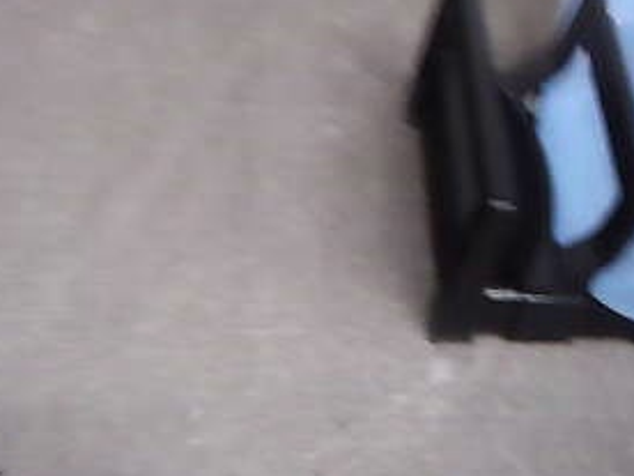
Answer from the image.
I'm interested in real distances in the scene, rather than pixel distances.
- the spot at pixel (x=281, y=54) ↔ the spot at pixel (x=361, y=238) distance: 4.0 inches
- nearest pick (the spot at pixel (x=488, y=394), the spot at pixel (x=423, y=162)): the spot at pixel (x=488, y=394)
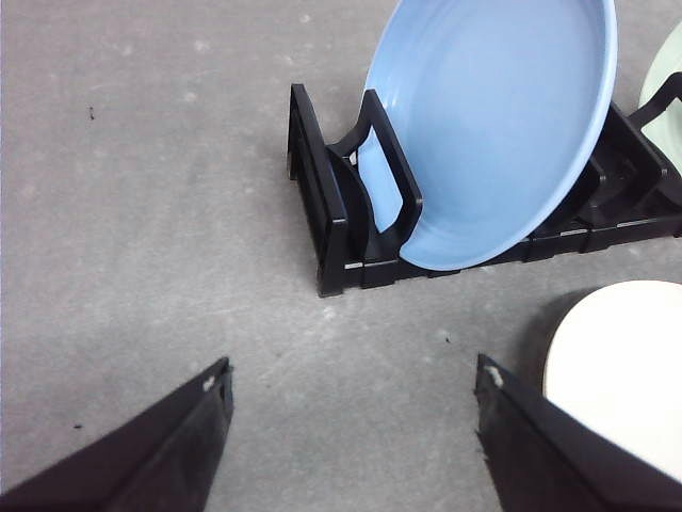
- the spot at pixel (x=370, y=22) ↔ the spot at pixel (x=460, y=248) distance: 13.7 inches
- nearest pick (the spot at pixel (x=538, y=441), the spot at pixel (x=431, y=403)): the spot at pixel (x=538, y=441)
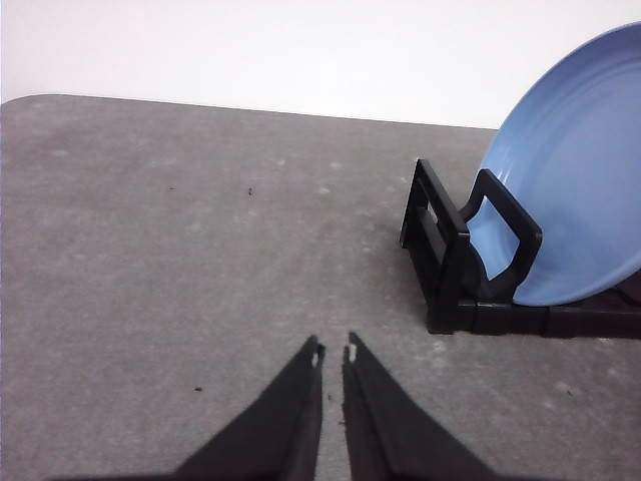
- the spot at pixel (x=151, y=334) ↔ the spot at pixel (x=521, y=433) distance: 8.8 inches
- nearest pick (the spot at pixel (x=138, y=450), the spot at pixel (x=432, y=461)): the spot at pixel (x=432, y=461)
